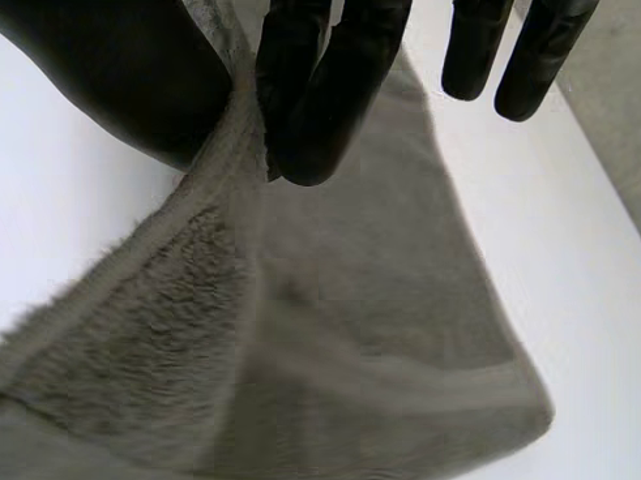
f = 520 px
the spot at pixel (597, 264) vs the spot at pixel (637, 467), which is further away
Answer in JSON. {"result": "spot at pixel (597, 264)"}
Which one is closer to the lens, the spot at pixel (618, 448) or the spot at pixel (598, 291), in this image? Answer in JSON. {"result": "spot at pixel (618, 448)"}
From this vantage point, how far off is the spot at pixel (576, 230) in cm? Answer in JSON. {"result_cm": 58.4}
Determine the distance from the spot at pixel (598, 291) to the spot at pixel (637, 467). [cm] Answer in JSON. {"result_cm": 17.4}
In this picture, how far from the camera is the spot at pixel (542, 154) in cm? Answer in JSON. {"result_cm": 63.0}
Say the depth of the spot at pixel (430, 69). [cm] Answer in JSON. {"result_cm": 57.3}
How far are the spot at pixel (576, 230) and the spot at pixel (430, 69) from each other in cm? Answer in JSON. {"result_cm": 24.6}
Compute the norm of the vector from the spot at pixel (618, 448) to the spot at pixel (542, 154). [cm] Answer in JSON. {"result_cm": 33.9}
